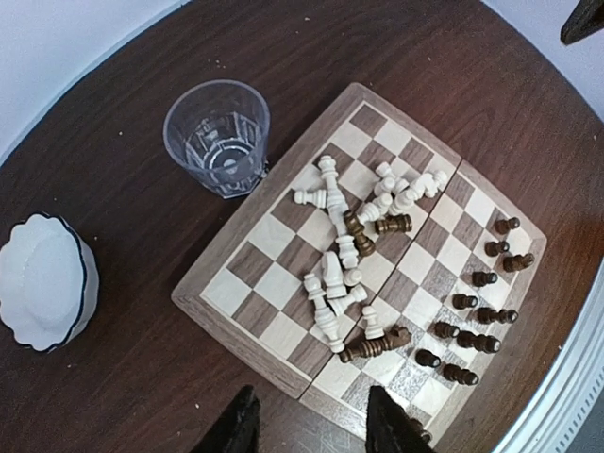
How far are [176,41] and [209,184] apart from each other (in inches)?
9.65

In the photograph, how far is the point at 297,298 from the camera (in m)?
0.266

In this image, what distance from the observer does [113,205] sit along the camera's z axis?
29.3cm

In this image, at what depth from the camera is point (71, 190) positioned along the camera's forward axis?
0.292 m

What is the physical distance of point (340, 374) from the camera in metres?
0.255

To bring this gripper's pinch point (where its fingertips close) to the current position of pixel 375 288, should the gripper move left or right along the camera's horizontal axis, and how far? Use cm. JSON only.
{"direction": "right", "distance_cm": 5.5}

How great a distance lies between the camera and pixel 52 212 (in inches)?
11.21

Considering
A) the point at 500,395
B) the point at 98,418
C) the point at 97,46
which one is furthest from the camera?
the point at 97,46

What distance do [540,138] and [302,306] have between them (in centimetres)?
39.9

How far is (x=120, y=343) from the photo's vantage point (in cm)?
26.6

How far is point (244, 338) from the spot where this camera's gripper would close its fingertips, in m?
0.175

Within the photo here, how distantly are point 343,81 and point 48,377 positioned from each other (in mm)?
484

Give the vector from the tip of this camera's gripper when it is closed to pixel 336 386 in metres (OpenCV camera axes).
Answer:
(0.021, 0.077, 0.159)

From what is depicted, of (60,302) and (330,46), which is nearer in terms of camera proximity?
(60,302)

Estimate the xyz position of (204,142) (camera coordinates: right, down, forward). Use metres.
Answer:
(-0.101, -0.089, 0.283)

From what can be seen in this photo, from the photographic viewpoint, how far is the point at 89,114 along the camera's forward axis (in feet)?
1.025

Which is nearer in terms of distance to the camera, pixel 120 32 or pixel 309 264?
pixel 309 264

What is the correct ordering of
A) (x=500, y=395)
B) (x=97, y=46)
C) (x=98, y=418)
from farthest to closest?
(x=97, y=46) > (x=500, y=395) > (x=98, y=418)

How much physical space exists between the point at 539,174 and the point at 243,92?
377 mm

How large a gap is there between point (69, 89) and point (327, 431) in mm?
524

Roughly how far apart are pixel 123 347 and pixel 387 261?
270 mm

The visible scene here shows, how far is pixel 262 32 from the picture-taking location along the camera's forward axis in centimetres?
35.2

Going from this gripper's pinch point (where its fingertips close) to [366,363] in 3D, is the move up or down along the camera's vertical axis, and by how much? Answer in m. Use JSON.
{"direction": "down", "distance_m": 0.058}

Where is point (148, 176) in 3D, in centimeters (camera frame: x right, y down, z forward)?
(-17.1, -6.3, 30.2)

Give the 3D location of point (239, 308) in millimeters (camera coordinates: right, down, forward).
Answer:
(-61, 61, 260)

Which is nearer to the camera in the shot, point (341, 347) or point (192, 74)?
point (341, 347)

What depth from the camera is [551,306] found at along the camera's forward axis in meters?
0.309
